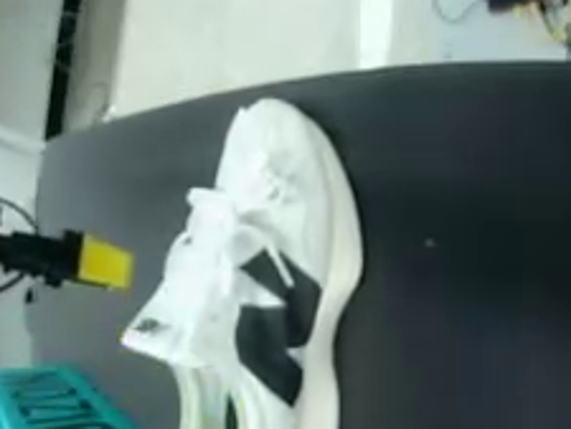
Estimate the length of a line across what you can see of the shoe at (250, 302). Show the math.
True span ≈ 12.3 cm
Opposite edges: (159, 290), (340, 314)
Span in pixels = sqrt((340 - 159)^2 + (314 - 290)^2) = 183 px
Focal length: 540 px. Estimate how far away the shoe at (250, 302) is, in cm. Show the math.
Distance from the camera = focal length * true span / span in pixels = 540 * 12.3 / 183 = 36.3 cm
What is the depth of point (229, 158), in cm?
38.7
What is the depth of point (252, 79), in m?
1.670
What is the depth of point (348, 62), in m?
1.345
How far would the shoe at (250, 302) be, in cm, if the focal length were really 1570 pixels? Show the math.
Distance from the camera = focal length * true span / span in pixels = 1570 * 12.3 / 183 = 105.5 cm
